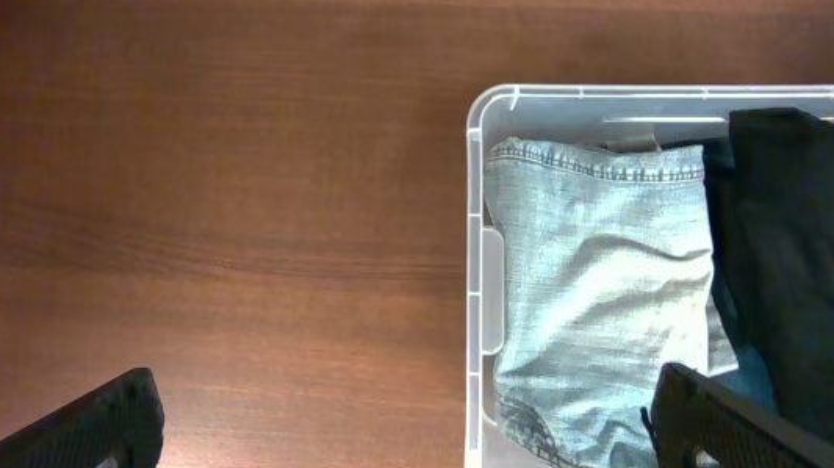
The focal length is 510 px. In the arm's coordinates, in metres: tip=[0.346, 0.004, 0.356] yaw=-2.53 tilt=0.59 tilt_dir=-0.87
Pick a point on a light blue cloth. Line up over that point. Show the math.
Light blue cloth: at (600, 215)
Going straight down, the gripper lands at: (435, 305)
Error right in the image ≈ 0.122 m
Error up in the image ≈ 0.071 m
Image right, in the arm's axes = (cos(yaw), sin(yaw)) = (cos(-2.53), sin(-2.53)) = (-0.819, -0.574)
Image up, in the arm's axes = (-sin(yaw), cos(yaw)) = (0.574, -0.819)
Move = error right · image right + error up · image up = 0.122 · (-0.819, -0.574) + 0.071 · (0.574, -0.819) = (-0.059, -0.128) m
Goal = tip + move = (0.346, 0.004) + (-0.059, -0.128) = (0.287, -0.124) m
Length of the move = √((-0.059)² + (-0.128)²) = 0.141 m
Lined up before the move (within 0.02 m)? 0.141 ≥ 0.02, so no
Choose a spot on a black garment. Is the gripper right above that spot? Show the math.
Black garment: at (811, 199)
Going straight down, the gripper lands at: (435, 305)
Error right in the image ≈ 0.233 m
Error up in the image ≈ 0.072 m
Image right, in the arm's axes = (cos(yaw), sin(yaw)) = (cos(-2.53), sin(-2.53)) = (-0.819, -0.574)
Image up, in the arm's axes = (-sin(yaw), cos(yaw)) = (0.574, -0.819)
Move = error right · image right + error up · image up = 0.233 · (-0.819, -0.574) + 0.072 · (0.574, -0.819) = (-0.149, -0.193) m
Goal = tip + move = (0.346, 0.004) + (-0.149, -0.193) = (0.197, -0.189) m
Length of the move = √((-0.149)² + (-0.193)²) = 0.244 m
Lined up (within 0.02 m)? 0.244 ≥ 0.02, so no
